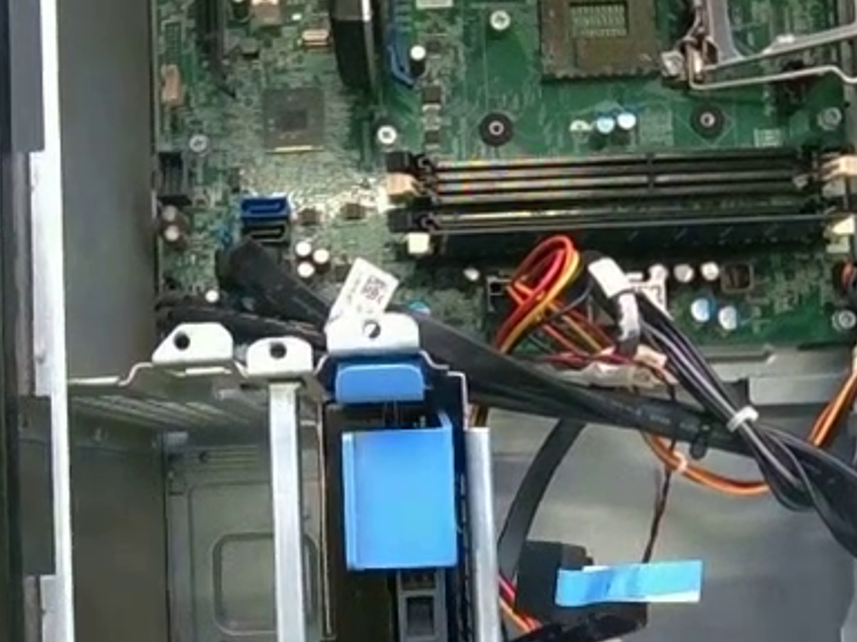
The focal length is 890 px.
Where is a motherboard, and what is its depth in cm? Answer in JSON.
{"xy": [417, 83], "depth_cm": 31.4}
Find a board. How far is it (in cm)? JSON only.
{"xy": [262, 121], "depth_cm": 31.2}
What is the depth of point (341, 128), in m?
0.31
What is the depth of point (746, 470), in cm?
31.5
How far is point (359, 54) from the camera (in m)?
0.26
